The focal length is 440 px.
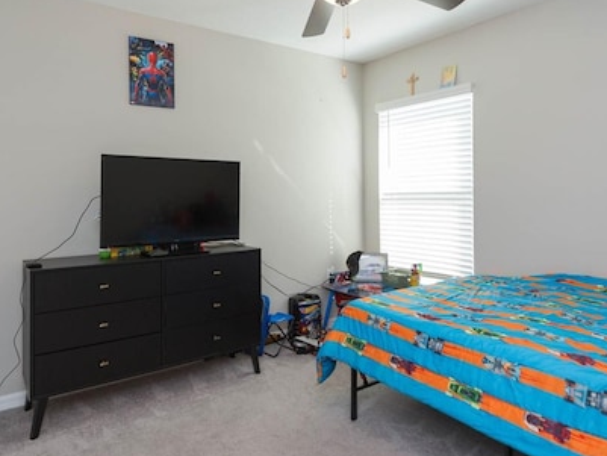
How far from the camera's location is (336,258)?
4.31m

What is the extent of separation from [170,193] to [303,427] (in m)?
1.64

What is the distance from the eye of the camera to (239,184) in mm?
3434

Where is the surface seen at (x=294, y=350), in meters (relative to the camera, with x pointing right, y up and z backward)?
(-0.09, -0.99, -3.69)

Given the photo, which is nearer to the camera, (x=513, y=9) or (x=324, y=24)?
(x=324, y=24)

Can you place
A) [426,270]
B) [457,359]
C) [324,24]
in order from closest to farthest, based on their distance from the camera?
[457,359] < [324,24] < [426,270]

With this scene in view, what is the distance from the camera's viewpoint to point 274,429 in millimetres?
2496

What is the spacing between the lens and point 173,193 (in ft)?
9.53

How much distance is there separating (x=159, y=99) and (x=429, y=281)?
2.69 metres

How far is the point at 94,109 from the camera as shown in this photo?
2.87m

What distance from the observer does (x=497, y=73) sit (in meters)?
3.31

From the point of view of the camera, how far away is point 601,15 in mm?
2765

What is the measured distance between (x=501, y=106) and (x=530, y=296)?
4.92 ft

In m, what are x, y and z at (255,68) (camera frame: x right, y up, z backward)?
(-0.42, 1.35, -3.61)

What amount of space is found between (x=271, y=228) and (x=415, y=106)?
1.67 m

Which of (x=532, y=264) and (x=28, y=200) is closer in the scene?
(x=28, y=200)

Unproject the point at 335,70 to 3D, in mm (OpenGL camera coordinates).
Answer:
(301, 1532, -4171)

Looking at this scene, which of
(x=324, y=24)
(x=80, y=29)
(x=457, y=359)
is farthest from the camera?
(x=80, y=29)

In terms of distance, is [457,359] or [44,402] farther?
[44,402]

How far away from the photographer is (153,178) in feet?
9.21

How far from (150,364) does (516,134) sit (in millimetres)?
2963

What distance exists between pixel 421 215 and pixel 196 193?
2032 millimetres

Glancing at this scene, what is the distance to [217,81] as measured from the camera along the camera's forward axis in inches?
134
